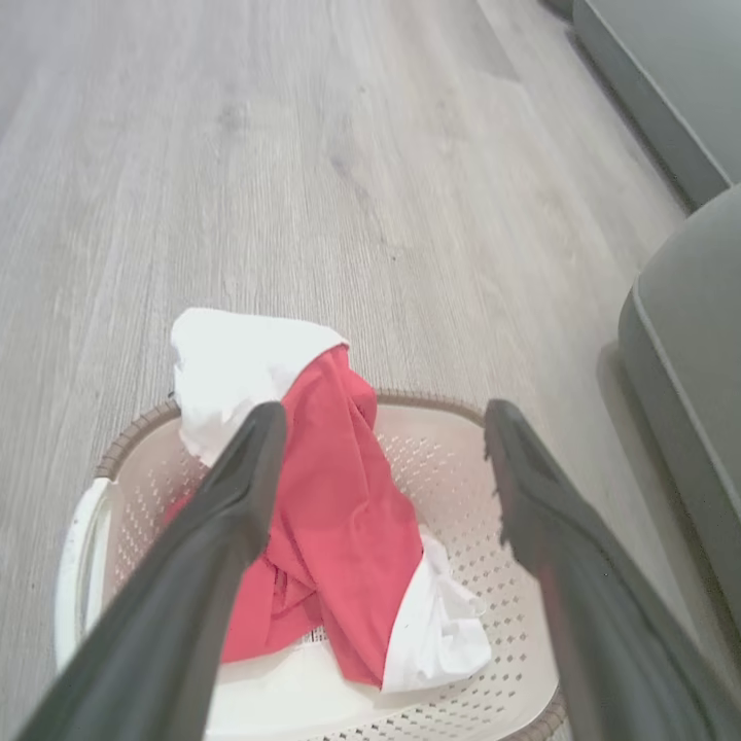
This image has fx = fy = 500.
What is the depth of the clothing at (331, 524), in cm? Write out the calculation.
Actual size ≈ 29.1 cm
Edges: (292, 319), (362, 683)
Size in the image = √((362 − 292)² + (683 − 319)²) = 371 px
Depth = focal length × actual size ÷ size in the image = 500 × 29.1 ÷ 371 = 39.2 cm
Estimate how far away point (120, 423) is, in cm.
46.6
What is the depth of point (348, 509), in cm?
39.8
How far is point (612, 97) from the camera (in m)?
1.362
